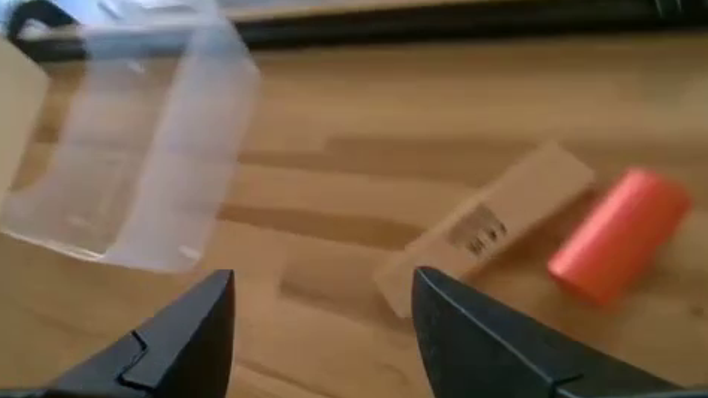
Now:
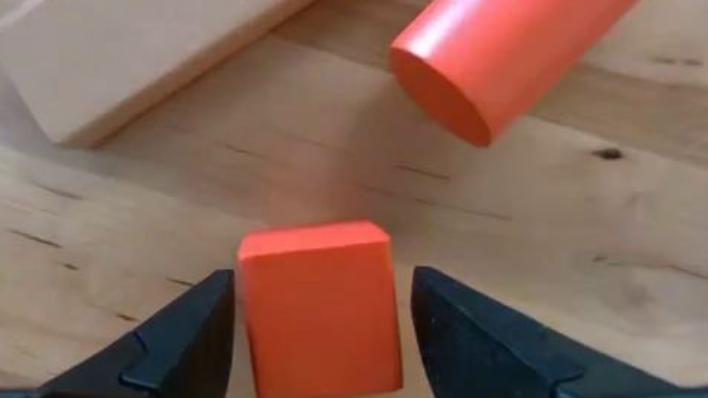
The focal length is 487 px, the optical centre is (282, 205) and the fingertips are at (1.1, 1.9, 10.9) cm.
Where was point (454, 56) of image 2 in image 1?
[572, 271]
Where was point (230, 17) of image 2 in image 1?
[470, 265]
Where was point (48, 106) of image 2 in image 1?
[399, 305]
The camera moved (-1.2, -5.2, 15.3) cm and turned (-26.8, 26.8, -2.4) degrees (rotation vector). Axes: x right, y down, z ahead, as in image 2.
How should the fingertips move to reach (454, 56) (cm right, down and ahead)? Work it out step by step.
Same point in image 1: (572, 271)
Lens distortion: small
Corrected for the turn = (572, 271) rotated by (26.8, -26.8, 2.4) degrees = (321, 46)
Shift in x = 321 - 454 = -133 px
Pixels from centre = 321 - 282 = 39 px
Depth = (focal length * move right - pixels from centre * move ahead) / shift = (487 * (-1.2) - 39 * 15.3) / (-133) = (-584.4 - 596.7) / (-133) = -1181.1 / (-133) = 8.9 cm
Right of the camera = (x - centre x) * depth / focal length = (454 - 282) * 8.9 / 487 = 3.1 cm
Down from the camera = (y - centre y) * depth / focal length = (56 - 205) * 8.9 / 487 = -2.7 cm
From the fingertips = (right, down, depth) - fingertips = (3.1, -2.7, 8.9) - (1.1, 1.9, 10.9) = (2.0, -4.6, -2.0) cm
Between the fingers? no
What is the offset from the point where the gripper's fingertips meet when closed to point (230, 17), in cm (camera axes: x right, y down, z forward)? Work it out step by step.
Same point in image 1: (470, 265)
Lens distortion: small, but there's too little parallax to triangulate reliably
Estimated depth ~ 10.2 cm
Right of the camera = (x - centre x) * depth / focal length = (230 - 282) * 10.2 / 487 = -1.1 cm
Down from the camera = (y - centre y) * depth / focal length = (17 - 205) * 10.2 / 487 = -3.9 cm
From the fingertips = (right, down, depth) - fingertips = (-1.1, -3.9, 10.2) - (1.1, 1.9, 10.9) = (-2.2, -5.8, -0.7) cm
Between the fingers? no
